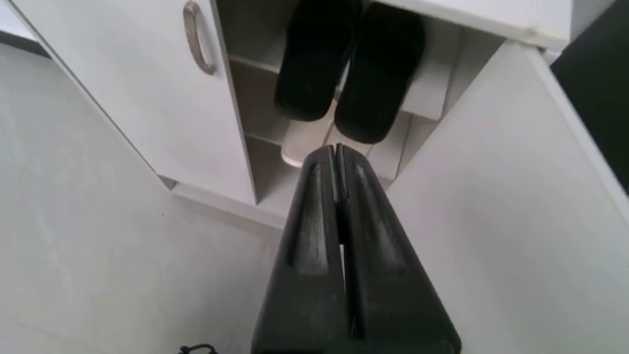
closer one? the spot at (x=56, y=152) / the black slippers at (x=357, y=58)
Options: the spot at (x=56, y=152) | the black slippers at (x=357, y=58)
the black slippers at (x=357, y=58)
